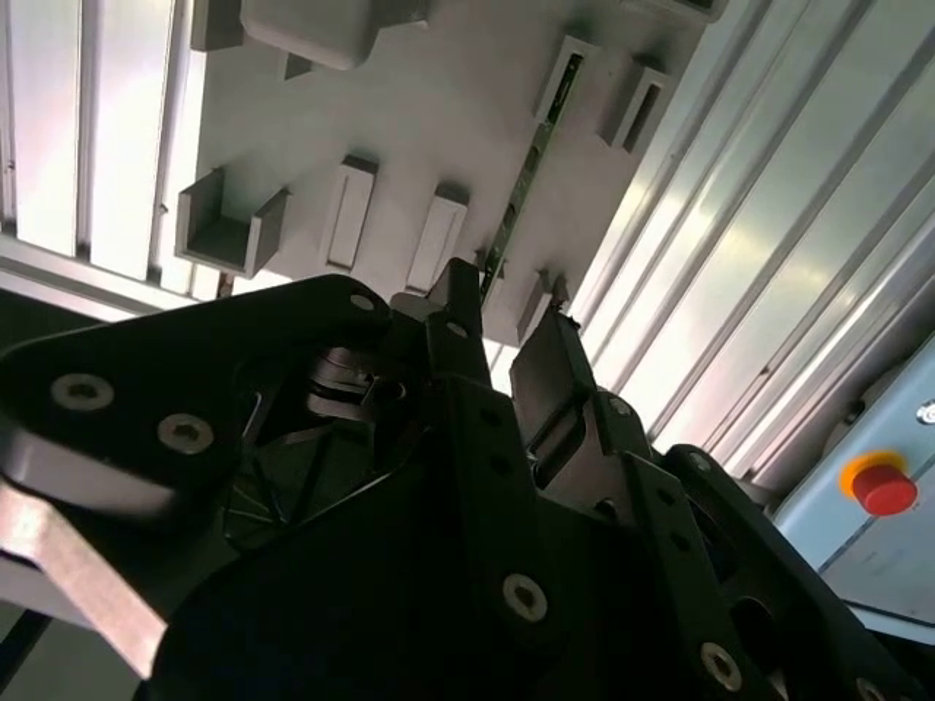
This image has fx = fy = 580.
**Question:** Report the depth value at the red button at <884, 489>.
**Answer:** Depth: 317 millimeters.

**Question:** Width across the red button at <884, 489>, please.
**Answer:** Around 30 millimeters across.

